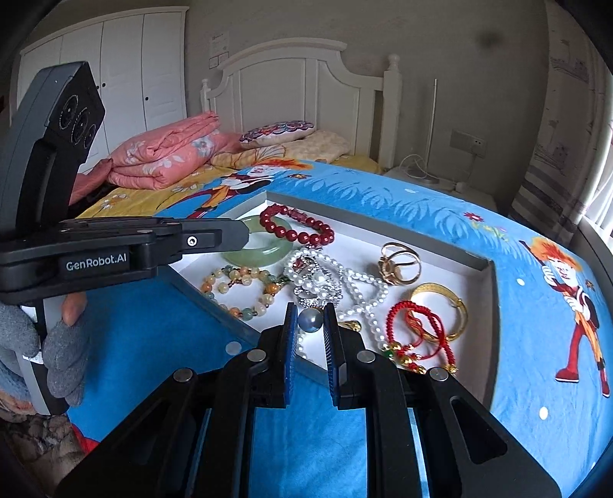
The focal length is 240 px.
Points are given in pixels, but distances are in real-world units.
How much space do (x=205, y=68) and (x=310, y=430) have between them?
225.0cm

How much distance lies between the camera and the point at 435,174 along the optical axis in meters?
0.96

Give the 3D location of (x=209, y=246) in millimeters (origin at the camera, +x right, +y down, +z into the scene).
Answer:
(-54, -4, 122)

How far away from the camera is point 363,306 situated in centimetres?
17.8

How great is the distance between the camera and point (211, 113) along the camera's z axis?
110.3cm

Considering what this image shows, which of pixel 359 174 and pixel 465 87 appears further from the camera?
pixel 465 87

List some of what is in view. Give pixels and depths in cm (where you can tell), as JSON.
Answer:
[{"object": "white pearl necklace", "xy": [360, 290]}, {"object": "folded pink quilt", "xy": [165, 153], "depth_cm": 85.2}, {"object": "multicolour stone bead bracelet", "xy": [238, 287]}, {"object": "gold bangle", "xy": [448, 306]}]

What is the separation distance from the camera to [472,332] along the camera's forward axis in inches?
6.14

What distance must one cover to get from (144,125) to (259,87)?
1191mm

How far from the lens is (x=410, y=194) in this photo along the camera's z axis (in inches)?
15.14

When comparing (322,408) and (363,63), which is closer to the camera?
(322,408)

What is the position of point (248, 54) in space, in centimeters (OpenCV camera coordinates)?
(-38.4, -128.4, 108.8)

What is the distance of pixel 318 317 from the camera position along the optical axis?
4.76 inches

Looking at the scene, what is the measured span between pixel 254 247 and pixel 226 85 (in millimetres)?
1703

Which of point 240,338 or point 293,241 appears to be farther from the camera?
point 293,241

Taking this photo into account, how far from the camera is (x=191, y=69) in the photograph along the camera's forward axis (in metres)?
1.46

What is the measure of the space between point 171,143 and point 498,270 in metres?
1.20

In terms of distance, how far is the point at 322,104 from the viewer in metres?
1.07
